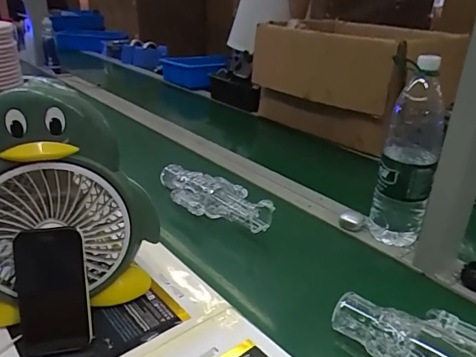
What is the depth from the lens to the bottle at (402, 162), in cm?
70.4
